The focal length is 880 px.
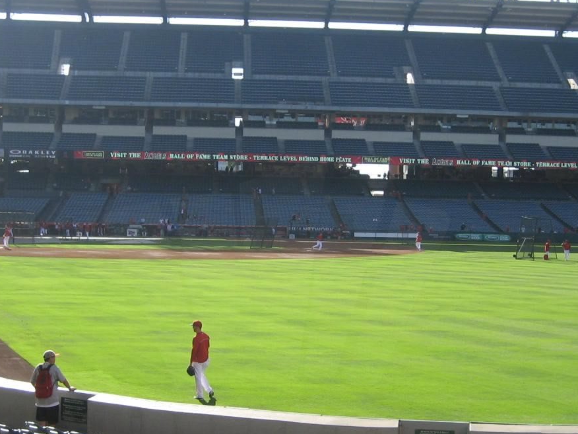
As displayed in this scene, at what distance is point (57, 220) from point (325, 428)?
66654 mm

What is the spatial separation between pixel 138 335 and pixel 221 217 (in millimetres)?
53811

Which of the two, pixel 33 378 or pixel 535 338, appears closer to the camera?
pixel 33 378

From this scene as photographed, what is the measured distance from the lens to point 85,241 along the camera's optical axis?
65.4 m

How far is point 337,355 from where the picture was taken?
21144mm

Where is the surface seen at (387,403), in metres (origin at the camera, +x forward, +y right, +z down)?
(16.24, 1.85, 3.48)

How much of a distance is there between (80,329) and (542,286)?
21.2 m

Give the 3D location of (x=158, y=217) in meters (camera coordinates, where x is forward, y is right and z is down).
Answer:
(76.88, -11.49, 0.02)

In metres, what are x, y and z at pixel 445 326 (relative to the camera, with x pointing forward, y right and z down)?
(25.65, 4.60, 3.22)

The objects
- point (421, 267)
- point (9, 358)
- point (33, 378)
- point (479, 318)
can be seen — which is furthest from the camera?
point (421, 267)

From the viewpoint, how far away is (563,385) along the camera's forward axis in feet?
58.8

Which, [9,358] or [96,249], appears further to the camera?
[96,249]

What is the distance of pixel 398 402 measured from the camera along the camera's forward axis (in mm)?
16293

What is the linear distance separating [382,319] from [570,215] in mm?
56208

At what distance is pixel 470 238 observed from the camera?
7412cm

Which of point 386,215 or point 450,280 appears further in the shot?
point 386,215

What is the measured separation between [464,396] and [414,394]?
3.15 ft

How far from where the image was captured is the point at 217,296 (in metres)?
32.7

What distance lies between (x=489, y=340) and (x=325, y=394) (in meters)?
7.81

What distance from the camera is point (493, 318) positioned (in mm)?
27317

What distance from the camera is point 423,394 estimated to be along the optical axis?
1690cm

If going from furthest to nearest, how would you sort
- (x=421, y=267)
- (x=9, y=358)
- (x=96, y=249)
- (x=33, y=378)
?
(x=96, y=249) > (x=421, y=267) > (x=9, y=358) > (x=33, y=378)

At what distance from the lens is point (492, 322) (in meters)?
26.5
